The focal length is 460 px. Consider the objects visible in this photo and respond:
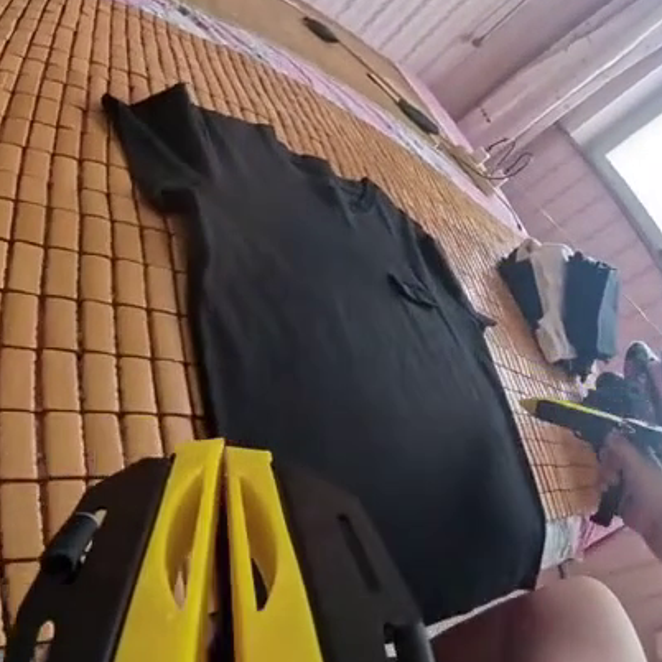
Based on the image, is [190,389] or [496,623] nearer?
[190,389]

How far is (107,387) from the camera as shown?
27.2 centimetres

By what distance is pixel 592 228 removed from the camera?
2.178 metres

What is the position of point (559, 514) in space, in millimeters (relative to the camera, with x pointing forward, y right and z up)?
(681, 385, -274)

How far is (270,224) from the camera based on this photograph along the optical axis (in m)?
0.511

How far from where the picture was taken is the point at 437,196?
1121 mm

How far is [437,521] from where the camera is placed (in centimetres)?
44.1

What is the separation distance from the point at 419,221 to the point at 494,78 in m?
2.119

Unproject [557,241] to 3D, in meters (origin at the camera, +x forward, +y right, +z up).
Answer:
(2.304, 1.169, 0.496)

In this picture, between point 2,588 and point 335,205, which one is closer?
point 2,588

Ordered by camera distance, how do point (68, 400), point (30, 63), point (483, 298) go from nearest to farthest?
point (68, 400) < point (30, 63) < point (483, 298)

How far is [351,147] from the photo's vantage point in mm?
889

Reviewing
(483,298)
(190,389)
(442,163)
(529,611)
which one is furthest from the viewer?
(442,163)

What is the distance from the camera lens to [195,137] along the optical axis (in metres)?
0.478

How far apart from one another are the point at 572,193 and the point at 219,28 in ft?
6.560

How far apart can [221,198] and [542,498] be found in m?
0.614

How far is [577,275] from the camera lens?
40.88 inches

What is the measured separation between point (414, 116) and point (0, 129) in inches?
55.54

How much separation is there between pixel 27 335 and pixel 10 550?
0.138 m

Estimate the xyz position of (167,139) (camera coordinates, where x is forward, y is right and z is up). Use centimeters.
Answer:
(47.0, -16.6, 21.6)

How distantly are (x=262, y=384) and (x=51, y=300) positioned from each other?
0.173 m

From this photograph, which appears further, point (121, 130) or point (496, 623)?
point (496, 623)

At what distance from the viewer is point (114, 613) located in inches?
2.36
